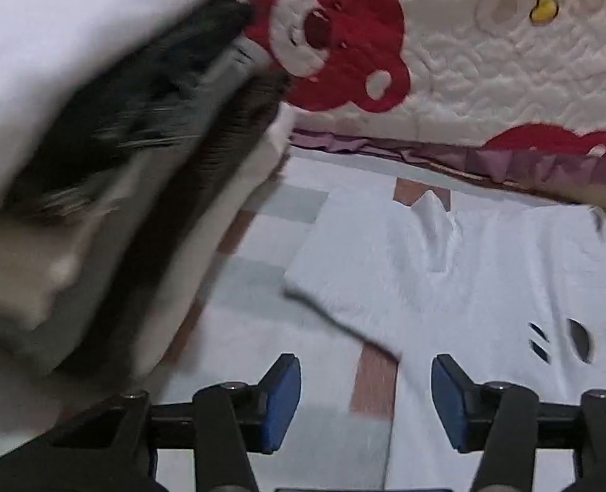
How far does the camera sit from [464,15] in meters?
0.463

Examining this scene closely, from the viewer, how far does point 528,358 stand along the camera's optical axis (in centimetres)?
33.3

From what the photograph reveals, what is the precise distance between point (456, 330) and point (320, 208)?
204 millimetres

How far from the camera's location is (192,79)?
0.260 metres

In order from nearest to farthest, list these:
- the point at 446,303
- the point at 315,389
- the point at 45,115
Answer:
the point at 45,115, the point at 315,389, the point at 446,303

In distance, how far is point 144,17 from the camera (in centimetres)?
22.0

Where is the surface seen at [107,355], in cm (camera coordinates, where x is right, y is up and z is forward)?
(-11.8, -6.3, 25.2)

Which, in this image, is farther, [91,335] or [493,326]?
[493,326]

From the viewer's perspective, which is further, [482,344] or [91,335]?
[482,344]

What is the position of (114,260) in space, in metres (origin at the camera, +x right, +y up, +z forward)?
(-0.113, -0.008, 0.260)

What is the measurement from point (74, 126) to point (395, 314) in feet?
0.904

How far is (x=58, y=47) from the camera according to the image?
174 mm

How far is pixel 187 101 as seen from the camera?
0.249 meters

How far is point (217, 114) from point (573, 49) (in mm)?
412

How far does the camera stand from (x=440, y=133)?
0.553 m

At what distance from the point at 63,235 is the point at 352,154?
1.470 ft

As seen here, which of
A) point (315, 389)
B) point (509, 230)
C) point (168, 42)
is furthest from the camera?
point (509, 230)

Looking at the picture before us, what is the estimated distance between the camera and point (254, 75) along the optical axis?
41.2 cm

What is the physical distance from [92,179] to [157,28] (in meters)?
0.100

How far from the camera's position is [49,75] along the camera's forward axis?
0.547ft

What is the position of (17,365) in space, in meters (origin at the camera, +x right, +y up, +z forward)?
(-0.228, -0.090, 0.304)

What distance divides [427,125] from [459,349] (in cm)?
31.8

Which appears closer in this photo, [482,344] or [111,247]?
[111,247]
